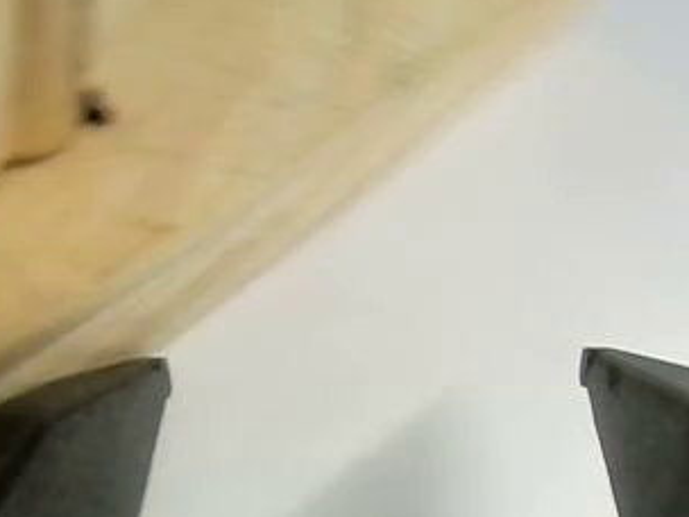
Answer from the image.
So how far away from us is pixel (x=230, y=166) in this picture in millimeters? Just the number.
117
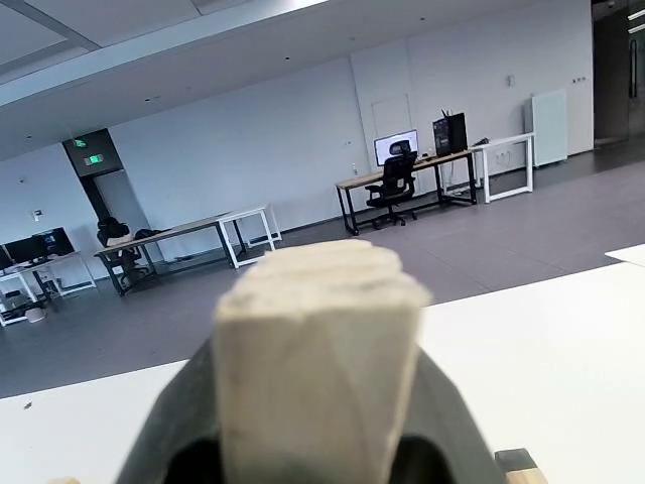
So how far away from us is pixel (x=587, y=289) in this picture in millimeters? Just the number.
357
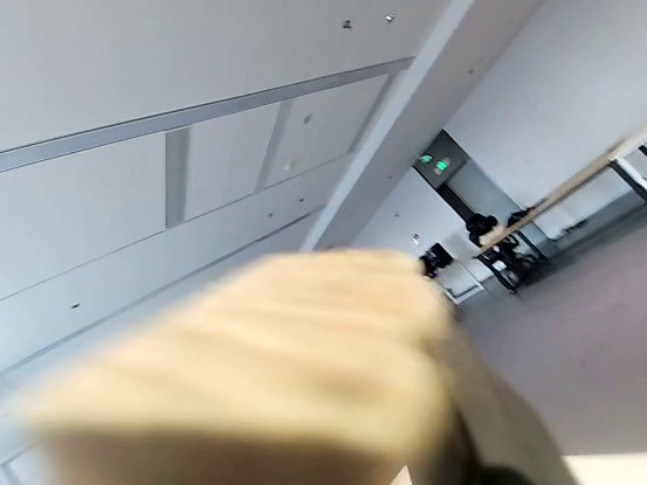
So how far away from us is pixel (x=155, y=112) in this picture in millimeters? Just the number.
1964
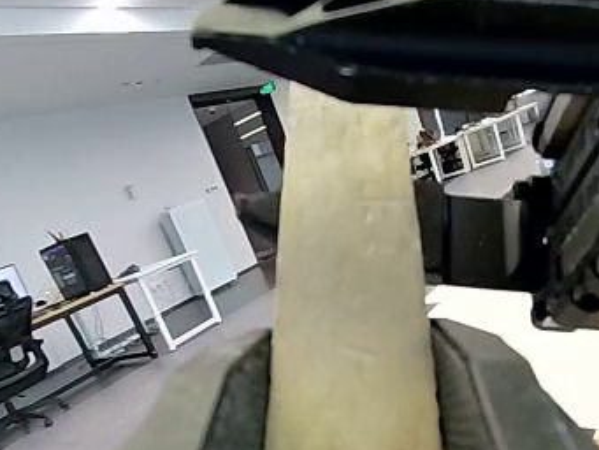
So how far away from us is pixel (x=433, y=2) in this picture in millimeters? Just the number.
89
